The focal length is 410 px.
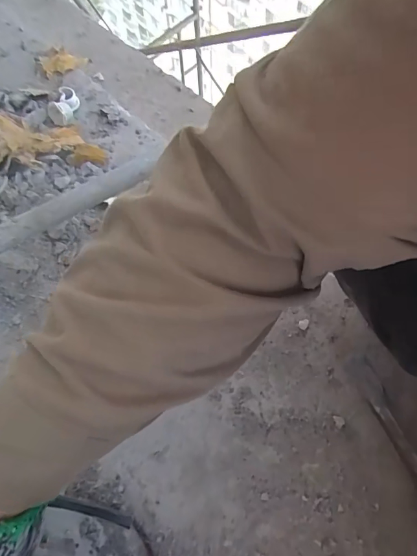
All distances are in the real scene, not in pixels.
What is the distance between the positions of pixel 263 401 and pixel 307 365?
0.058 metres

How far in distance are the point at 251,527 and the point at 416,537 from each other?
0.466ft

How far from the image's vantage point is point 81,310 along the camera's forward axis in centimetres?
21.1

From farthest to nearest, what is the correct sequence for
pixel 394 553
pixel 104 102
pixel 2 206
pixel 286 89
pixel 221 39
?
pixel 221 39, pixel 104 102, pixel 2 206, pixel 394 553, pixel 286 89

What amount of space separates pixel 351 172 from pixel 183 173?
0.268 feet

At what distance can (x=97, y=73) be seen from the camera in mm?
842

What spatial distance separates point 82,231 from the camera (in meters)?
0.458

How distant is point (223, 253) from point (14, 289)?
0.313 m

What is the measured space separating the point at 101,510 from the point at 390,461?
0.263 meters

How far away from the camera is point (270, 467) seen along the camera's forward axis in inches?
15.05

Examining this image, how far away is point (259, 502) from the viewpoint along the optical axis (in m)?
0.370

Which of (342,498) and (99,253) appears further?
(342,498)

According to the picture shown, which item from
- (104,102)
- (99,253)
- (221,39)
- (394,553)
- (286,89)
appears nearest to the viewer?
(286,89)

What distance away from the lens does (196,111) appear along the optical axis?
0.820m

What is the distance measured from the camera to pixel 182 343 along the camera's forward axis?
0.691 feet

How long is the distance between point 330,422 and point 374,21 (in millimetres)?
348

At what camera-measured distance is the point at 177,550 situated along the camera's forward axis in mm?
354

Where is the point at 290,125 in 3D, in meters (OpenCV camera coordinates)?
(0.034, -0.063, 0.171)

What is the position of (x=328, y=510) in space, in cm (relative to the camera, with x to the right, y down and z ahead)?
(10.6, 20.6, 36.6)

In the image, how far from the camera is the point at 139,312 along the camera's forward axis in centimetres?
19.8

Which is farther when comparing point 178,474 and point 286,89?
point 178,474

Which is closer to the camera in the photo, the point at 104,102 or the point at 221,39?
the point at 104,102

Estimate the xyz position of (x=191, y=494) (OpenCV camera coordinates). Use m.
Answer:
(-0.015, 0.196, 0.374)
